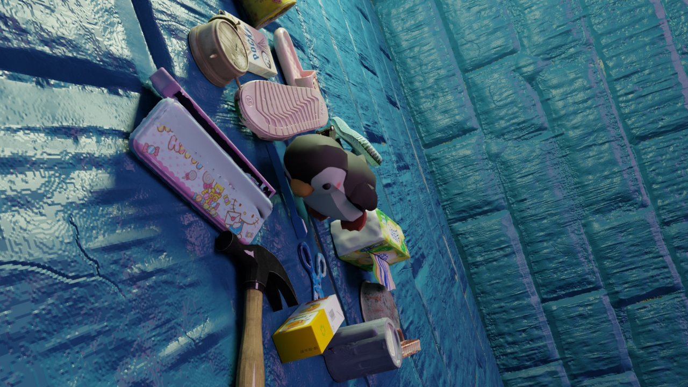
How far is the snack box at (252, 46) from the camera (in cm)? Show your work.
Edges: (222, 10), (267, 78)
Actual size ≈ 14.2 cm
Apparent size = √((267 − 222)² + (78 − 10)²) = 82 px
Focal length ≈ 490 px
Distance from the camera = focal length × actual size / apparent size = 490 × 14.2 / 82 = 84.9 cm
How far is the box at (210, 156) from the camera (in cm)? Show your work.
Edges: (150, 76), (272, 209)
Actual size ≈ 22.0 cm
Apparent size = √((272 − 150)² + (209 − 76)²) = 180 px
Distance from the camera = focal length × actual size / apparent size = 490 × 22.0 / 180 = 59.9 cm
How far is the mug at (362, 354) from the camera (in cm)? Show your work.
Edges: (324, 359), (399, 340)
Actual size ≈ 12.2 cm
Apparent size = √((399 − 324)² + (359 − 340)²) = 77 px
Distance from the camera = focal length × actual size / apparent size = 490 × 12.2 / 77 = 77.6 cm
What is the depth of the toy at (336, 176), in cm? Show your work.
Edges: (321, 134), (321, 220)
Actual size ≈ 14.0 cm
Apparent size = 220 − 134 = 86 px
Distance from the camera = focal length × actual size / apparent size = 490 × 14.0 / 86 = 79.8 cm
